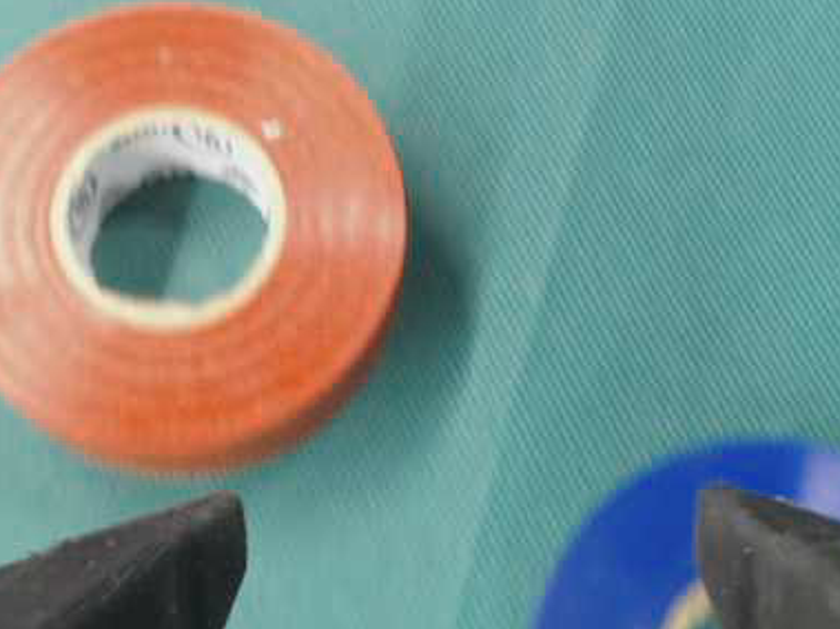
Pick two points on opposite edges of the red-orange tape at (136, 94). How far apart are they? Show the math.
True span: about 7.4 cm
Opposite edges: (167, 5), (167, 470)
Span in pixels = 470 - 5 = 465 px
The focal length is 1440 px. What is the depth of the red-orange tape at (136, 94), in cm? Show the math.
Distance from the camera = focal length * true span / span in pixels = 1440 * 7.4 / 465 = 22.9 cm
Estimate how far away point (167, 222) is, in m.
0.24
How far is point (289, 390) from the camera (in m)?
0.22
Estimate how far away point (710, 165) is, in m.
0.25
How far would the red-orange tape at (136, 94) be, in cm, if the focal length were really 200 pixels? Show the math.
Distance from the camera = focal length * true span / span in pixels = 200 * 7.4 / 465 = 3.2 cm
